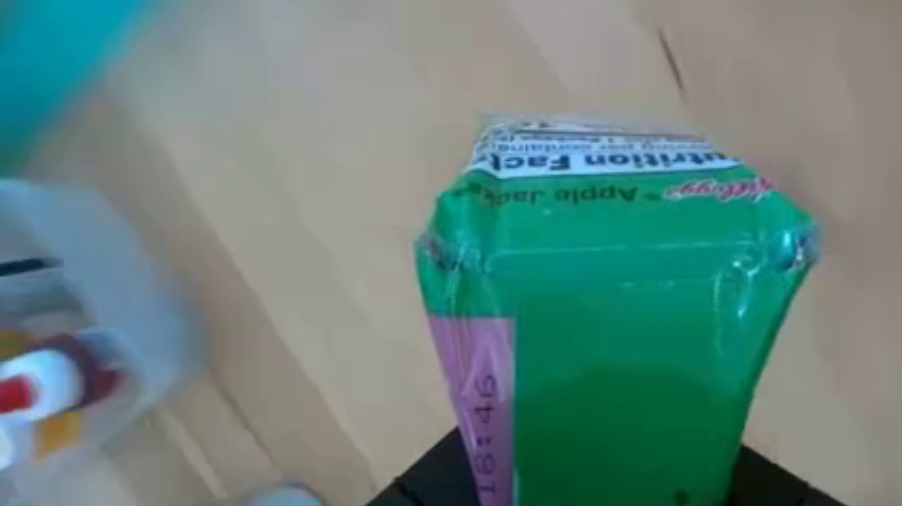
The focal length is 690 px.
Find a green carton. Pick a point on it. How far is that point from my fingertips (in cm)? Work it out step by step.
Where the fingertips would meet: at (576, 429), depth ≈ 11.0 cm
Green carton: at (615, 388), depth ≈ 6.5 cm
Forward = object depth − fingertip depth = 6.5 − 11.0 = -4.5 cm
Right of the fingertips ≈ 0.0 cm
Down from the fingertips ≈ -1.2 cm
Total distance = √(forward² + right² + down²) = √((-4.5)² + 0.0² + (-1.2)²) = 4.7 cm
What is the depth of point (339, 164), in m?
0.340
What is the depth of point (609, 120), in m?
0.316
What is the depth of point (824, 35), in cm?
29.6
